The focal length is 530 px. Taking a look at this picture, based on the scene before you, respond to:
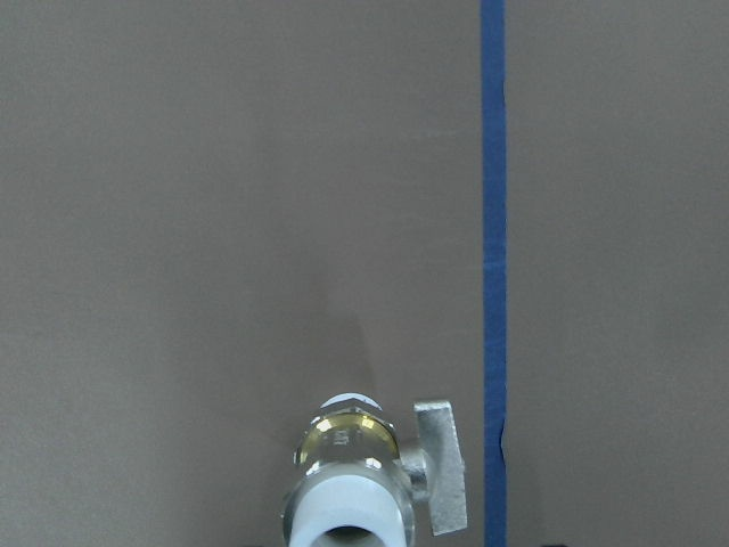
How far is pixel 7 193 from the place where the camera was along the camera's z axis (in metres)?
0.225

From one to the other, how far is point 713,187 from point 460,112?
115 mm

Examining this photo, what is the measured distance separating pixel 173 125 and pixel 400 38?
0.333 feet

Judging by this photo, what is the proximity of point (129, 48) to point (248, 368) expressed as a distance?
5.66 inches

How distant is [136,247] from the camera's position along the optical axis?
0.747 feet

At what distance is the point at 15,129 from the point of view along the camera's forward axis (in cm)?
22.2

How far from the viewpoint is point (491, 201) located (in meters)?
0.227

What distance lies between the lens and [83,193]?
22.5 centimetres

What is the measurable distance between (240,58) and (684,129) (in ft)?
0.623

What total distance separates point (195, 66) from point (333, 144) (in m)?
0.065

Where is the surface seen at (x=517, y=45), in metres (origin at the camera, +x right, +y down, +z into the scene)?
(0.064, -0.096, 0.220)

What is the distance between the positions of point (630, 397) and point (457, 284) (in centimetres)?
9.5

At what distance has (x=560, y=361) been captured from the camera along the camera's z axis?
23.6cm

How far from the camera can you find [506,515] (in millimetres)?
243

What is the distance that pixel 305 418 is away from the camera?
0.237 m

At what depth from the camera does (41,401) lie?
0.771 ft

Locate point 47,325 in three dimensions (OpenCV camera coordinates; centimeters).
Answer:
(-13.9, 2.2, 23.1)

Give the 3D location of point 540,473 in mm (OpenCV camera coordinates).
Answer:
(80, 90, 241)
